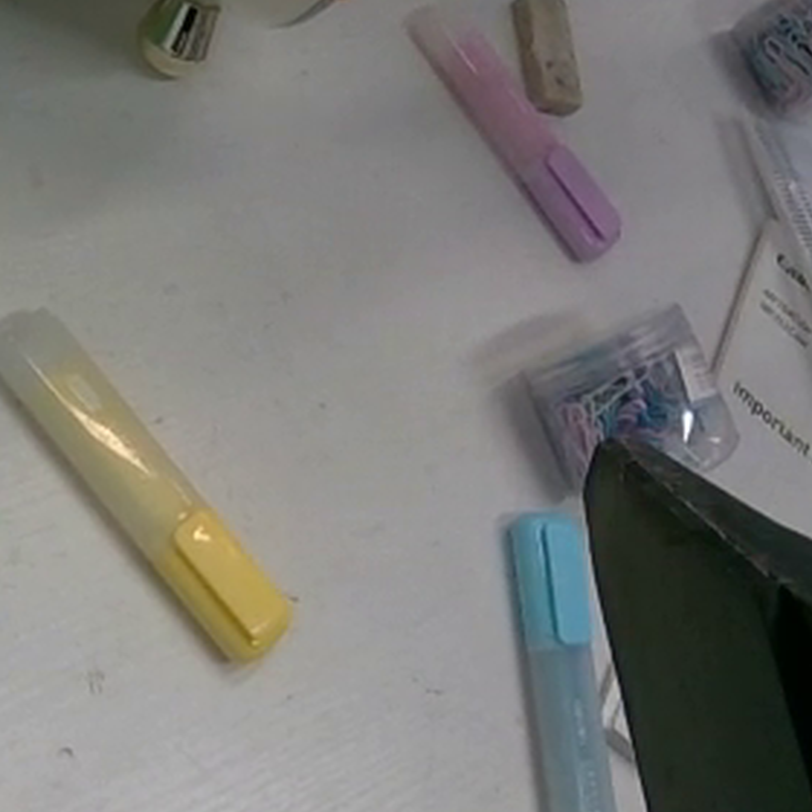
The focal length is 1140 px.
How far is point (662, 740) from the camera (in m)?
0.118
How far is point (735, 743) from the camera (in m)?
0.098
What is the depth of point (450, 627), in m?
0.370
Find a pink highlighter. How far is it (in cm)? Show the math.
Position in the image: (459, 53)
Endpoints: (427, 10), (606, 249)
Span in pixels = sqrt((606 - 427)^2 + (249 - 10)^2) = 299 px
Real span: about 11.9 cm
Depth = focal length * real span / span in pixels = 1140 * 11.9 / 299 = 45.4 cm
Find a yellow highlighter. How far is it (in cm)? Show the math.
Position in the image: (33, 352)
Endpoints: (7, 320), (270, 644)
Span in pixels = sqrt((270 - 7)^2 + (644 - 320)^2) = 417 px
Real span: about 11.9 cm
Depth = focal length * real span / span in pixels = 1140 * 11.9 / 417 = 32.5 cm
